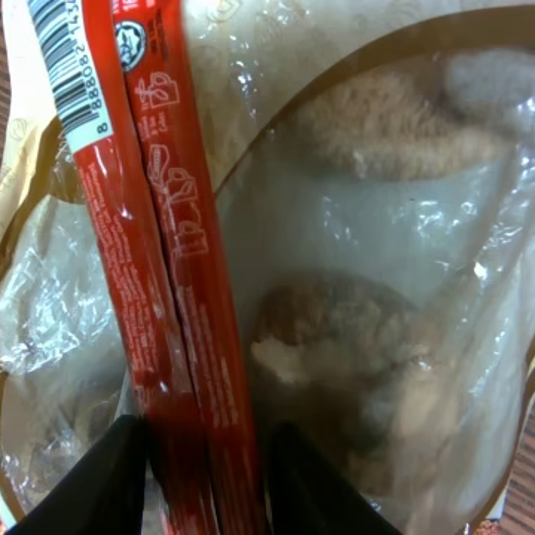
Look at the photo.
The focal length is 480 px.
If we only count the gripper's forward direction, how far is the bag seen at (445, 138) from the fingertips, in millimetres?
13
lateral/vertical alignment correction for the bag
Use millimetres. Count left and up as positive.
-41, +56
